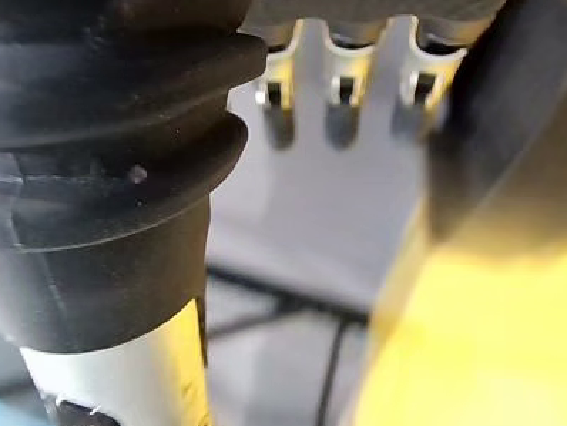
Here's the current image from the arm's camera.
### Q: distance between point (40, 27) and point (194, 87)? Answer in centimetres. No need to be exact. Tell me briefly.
Looks like 2 cm.

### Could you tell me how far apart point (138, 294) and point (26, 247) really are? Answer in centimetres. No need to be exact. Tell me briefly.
Roughly 2 cm.

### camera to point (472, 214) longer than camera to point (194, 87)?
yes

